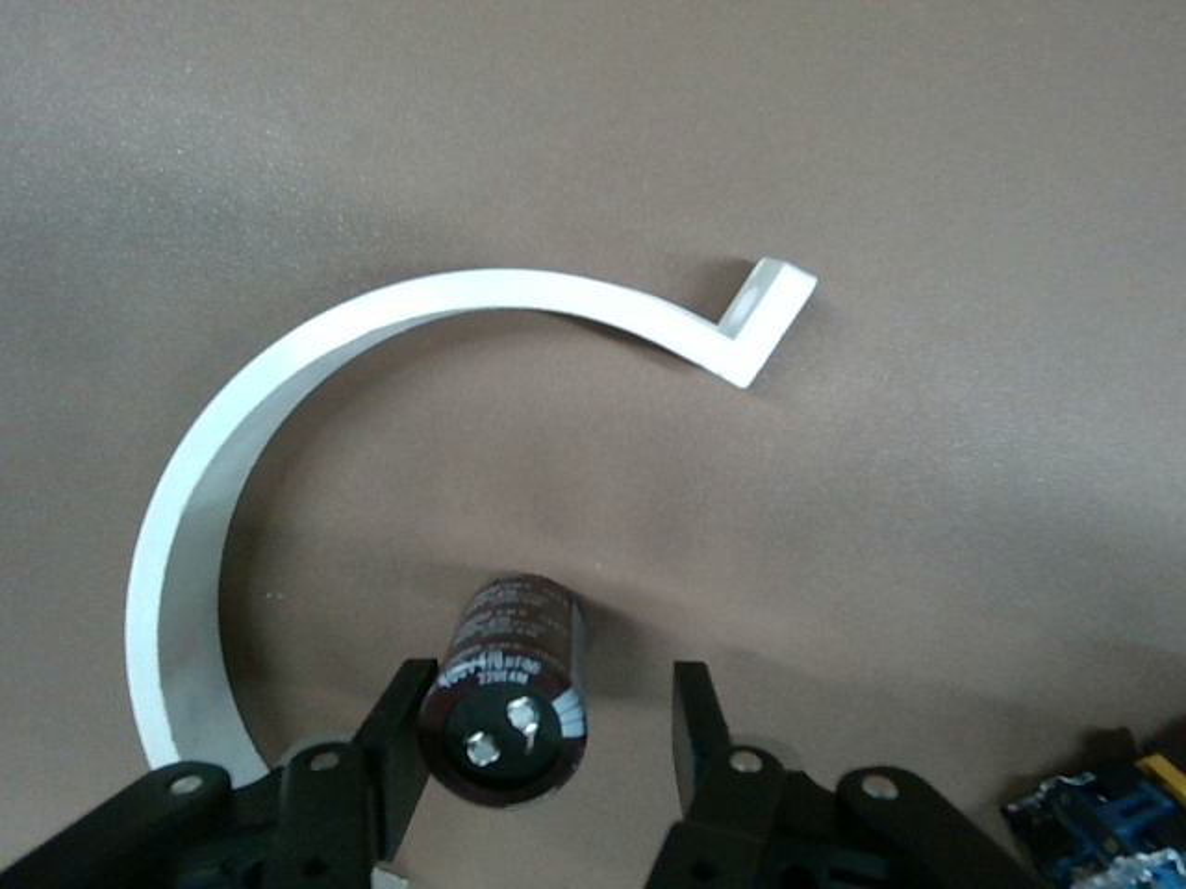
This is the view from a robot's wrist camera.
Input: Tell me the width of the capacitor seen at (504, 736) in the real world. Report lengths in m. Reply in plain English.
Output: It's about 0.027 m across.
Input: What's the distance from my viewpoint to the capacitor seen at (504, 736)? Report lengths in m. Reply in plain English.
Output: Its depth is about 0.124 m.
